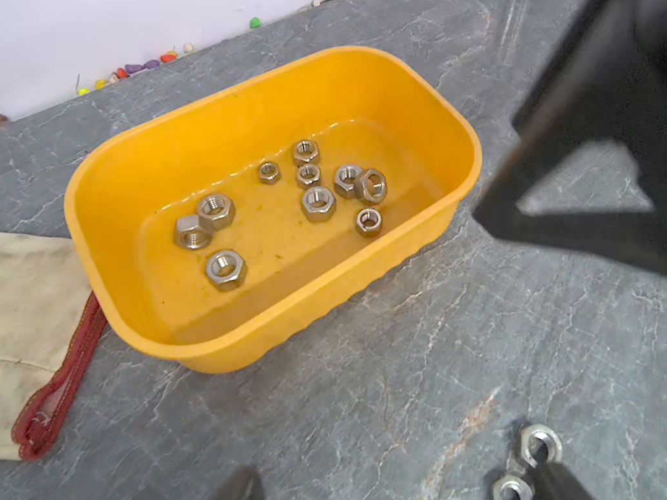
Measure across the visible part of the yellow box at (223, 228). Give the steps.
Real span ≈ 24.7 cm
Opposite edges: (95, 293), (457, 112)
Span in the image = √((457 − 95)² + (293 − 112)²) = 405 px
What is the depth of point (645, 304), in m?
0.317
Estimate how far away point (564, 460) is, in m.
0.260
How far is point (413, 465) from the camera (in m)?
0.254
